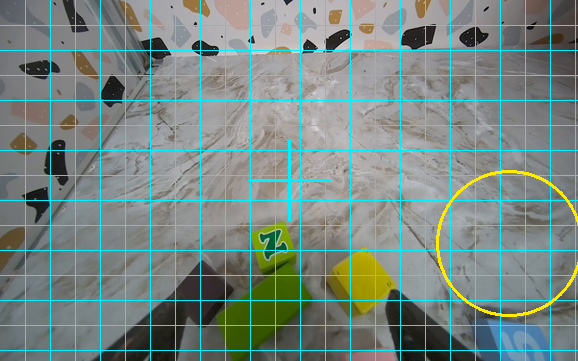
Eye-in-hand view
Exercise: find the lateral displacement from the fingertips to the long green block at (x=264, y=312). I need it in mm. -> left 14 mm
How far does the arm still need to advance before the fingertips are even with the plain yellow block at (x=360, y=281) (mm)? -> 26 mm
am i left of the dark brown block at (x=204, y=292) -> no
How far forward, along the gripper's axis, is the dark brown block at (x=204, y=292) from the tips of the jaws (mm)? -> 32 mm
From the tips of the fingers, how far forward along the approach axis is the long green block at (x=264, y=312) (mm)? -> 21 mm
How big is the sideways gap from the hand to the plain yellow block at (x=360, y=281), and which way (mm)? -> right 46 mm
